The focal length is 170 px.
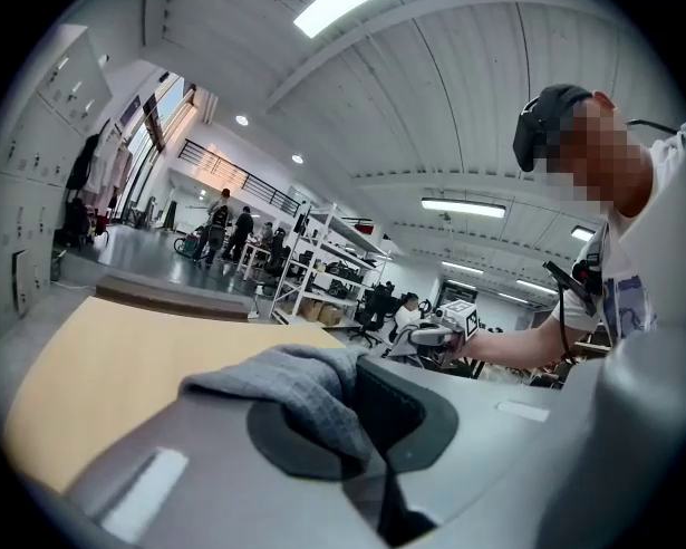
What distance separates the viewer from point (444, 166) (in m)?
1.81

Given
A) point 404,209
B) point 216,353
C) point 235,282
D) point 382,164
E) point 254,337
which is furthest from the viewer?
point 404,209

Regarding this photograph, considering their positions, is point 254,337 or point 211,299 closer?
point 254,337

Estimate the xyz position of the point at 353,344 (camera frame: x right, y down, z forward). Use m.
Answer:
(0.175, 1.226, 2.826)

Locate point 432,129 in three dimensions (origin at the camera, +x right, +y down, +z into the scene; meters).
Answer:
(0.964, -1.566, 1.360)

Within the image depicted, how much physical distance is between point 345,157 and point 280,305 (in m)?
2.72

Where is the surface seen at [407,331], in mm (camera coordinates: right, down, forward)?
(136, 122, 333)

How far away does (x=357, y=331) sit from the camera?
343.8 centimetres

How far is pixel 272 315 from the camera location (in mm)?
2649

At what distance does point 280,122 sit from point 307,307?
9.360 feet

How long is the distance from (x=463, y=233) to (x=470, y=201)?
70.73 inches

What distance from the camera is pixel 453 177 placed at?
1816 mm

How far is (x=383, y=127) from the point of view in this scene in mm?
1602

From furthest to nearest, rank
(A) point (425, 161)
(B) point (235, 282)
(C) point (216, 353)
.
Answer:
(B) point (235, 282)
(A) point (425, 161)
(C) point (216, 353)

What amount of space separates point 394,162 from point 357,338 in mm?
3102

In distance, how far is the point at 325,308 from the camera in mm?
2769

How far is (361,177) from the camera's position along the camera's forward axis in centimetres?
282.2

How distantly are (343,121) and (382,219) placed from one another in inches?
102.51

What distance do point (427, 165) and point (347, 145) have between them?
3.902 feet

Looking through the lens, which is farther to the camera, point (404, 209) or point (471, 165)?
point (404, 209)

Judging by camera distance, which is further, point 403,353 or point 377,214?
point 377,214

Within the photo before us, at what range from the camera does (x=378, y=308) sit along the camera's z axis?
2.97 metres

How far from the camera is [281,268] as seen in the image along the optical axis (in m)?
2.94
